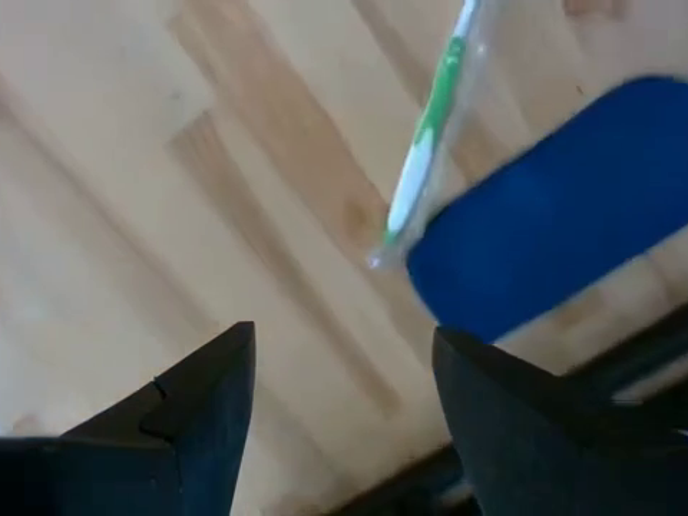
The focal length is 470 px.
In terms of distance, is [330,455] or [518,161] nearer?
[518,161]

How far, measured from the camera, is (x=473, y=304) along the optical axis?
1.029ft

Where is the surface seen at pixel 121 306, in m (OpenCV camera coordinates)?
(-0.145, 0.031, 0.290)

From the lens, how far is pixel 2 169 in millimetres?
255

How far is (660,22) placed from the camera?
272mm

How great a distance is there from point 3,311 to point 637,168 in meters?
0.41

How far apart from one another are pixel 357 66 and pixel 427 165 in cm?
7.0

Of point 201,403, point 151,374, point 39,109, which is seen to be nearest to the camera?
point 201,403

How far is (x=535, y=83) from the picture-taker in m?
0.28

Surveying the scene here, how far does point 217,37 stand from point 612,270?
28.4cm

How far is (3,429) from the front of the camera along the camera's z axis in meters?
0.31

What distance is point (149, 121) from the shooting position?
0.26 m

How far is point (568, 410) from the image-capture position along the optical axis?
69 millimetres

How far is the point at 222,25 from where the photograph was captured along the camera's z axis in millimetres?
246

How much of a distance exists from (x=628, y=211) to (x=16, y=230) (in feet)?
1.25

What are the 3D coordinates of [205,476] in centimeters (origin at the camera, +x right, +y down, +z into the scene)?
(-2.1, 3.4, 6.9)

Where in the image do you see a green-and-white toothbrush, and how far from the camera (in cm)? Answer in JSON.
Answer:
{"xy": [427, 136], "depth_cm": 27.6}

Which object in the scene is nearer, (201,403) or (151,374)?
(201,403)
